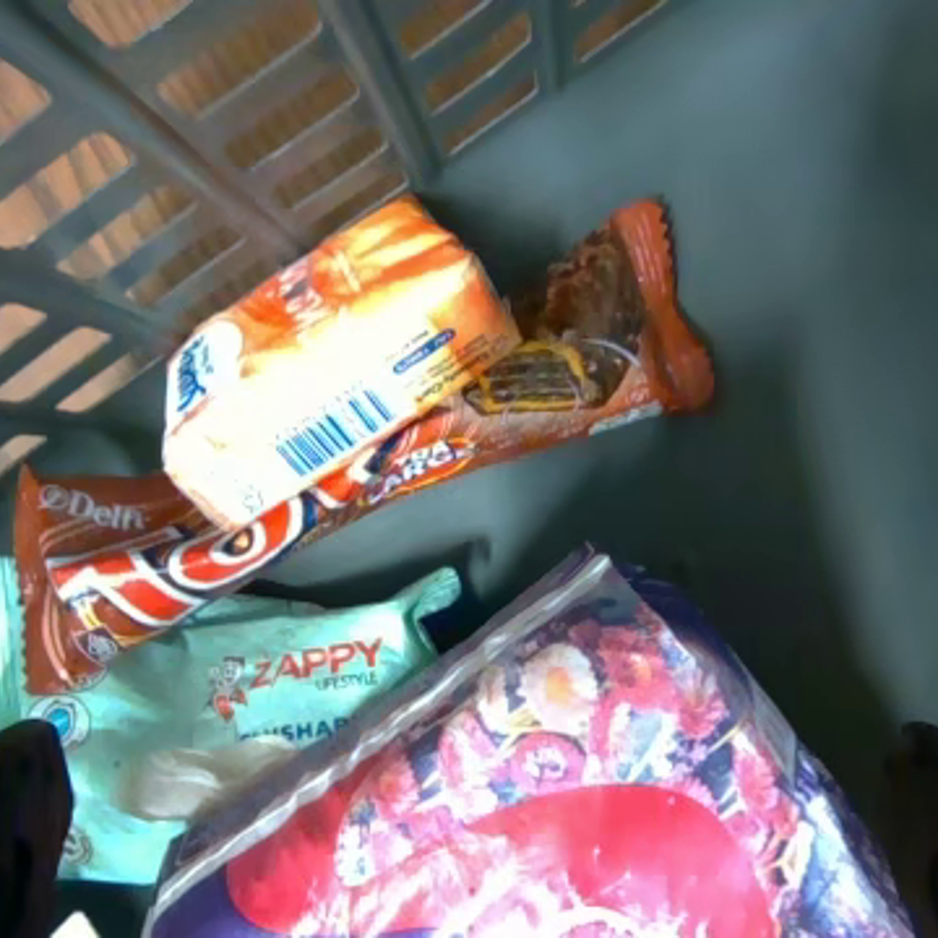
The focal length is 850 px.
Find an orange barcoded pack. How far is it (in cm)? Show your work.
Location: (373, 326)
Opposite edges: (164, 464), (476, 260)
Size in pixels = √((476 - 164)² + (464 - 260)²) = 373 px
True size ≈ 7.6 cm
Distance from the camera = focal length × true size / size in pixels = 850 × 7.6 / 373 = 17.3 cm
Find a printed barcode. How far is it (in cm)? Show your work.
Location: (350, 420)
Opposite edges: (289, 463), (381, 399)
Size in pixels = √((381 - 289)² + (463 - 399)²) = 112 px
True size ≈ 2.3 cm
Distance from the camera = focal length × true size / size in pixels = 850 × 2.3 / 112 = 17.5 cm
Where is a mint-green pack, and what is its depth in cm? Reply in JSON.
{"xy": [246, 686], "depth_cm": 19.9}
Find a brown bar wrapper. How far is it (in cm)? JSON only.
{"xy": [126, 556], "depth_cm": 18.2}
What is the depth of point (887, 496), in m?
0.213
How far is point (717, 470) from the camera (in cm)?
21.6
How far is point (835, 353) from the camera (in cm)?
21.3
